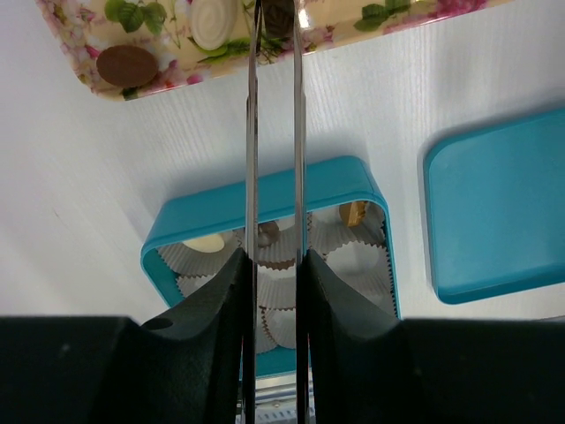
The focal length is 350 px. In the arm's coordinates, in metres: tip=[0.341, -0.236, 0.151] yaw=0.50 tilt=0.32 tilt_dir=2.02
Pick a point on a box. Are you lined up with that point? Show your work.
Box: at (349, 179)
Where the gripper would land: (273, 143)
Offset right in the image ≈ 0.052 m
Offset up in the image ≈ -0.014 m
Image right, in the arm's axes = (cos(yaw), sin(yaw)) = (cos(0.50), sin(0.50)) = (0.878, 0.479)
Image up, in the arm's axes = (-sin(yaw), cos(yaw)) = (-0.479, 0.878)
Move = offset right × image right + offset up × image up = 0.052 × (0.878, 0.479) + (-0.014) × (-0.479, 0.878) = (0.052, 0.013) m
Target = tip + move = (0.341, -0.236) + (0.052, 0.013) = (0.393, -0.223) m
Length of the move = √(0.052² + 0.013²) = 0.054 m
Lined up (within 0.02 m)? 0.054 ≥ 0.02, so no
